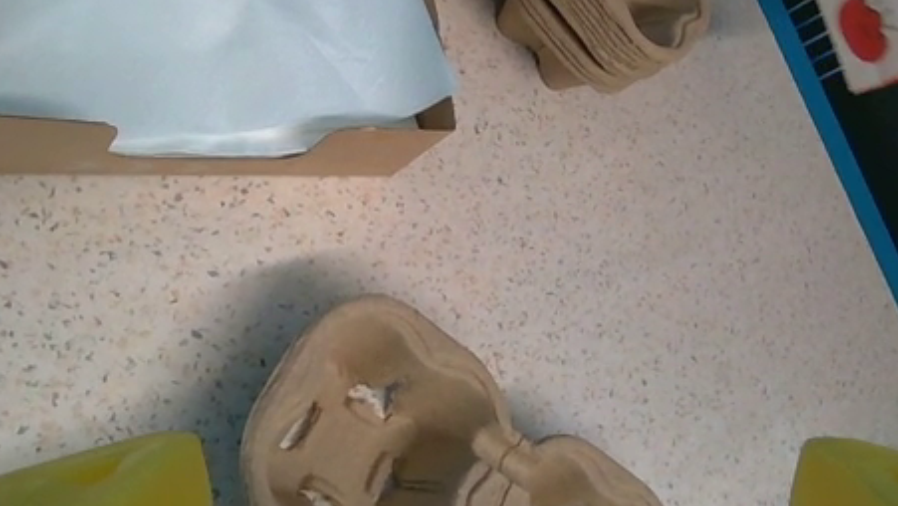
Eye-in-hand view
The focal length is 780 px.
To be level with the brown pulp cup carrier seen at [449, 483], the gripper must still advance 6in.
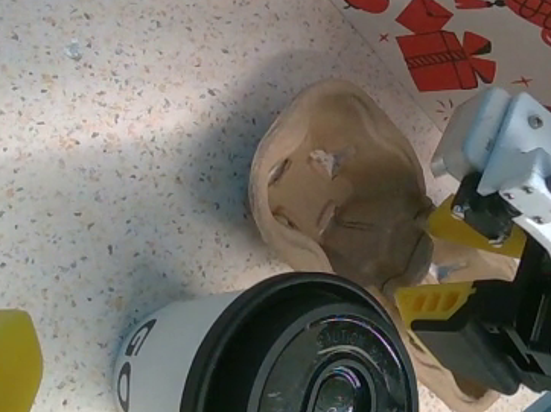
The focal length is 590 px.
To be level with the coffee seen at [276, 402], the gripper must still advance 2in.
